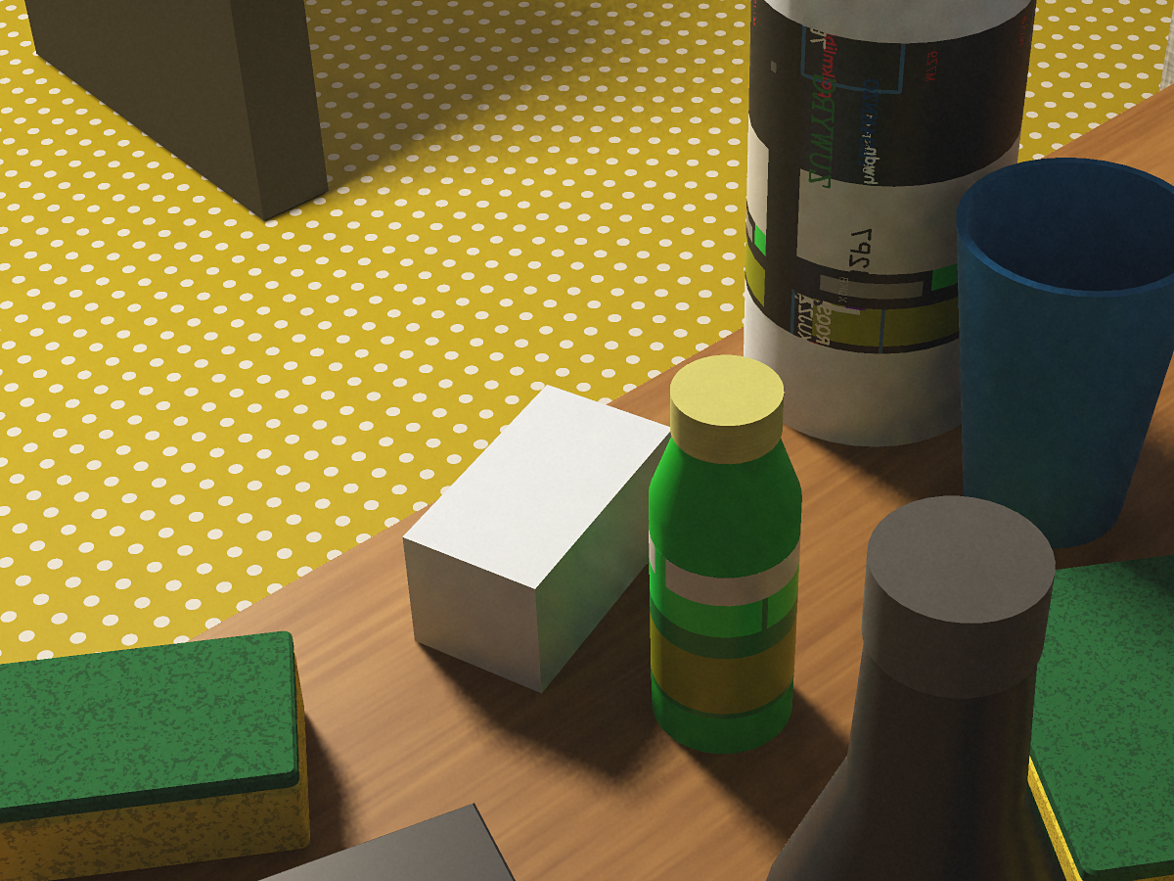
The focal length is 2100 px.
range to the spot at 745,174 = 80.6 inches
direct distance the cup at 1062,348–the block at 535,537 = 6.5 inches
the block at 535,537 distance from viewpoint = 24.5 inches
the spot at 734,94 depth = 85.2 inches
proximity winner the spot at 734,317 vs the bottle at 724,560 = The bottle at 724,560
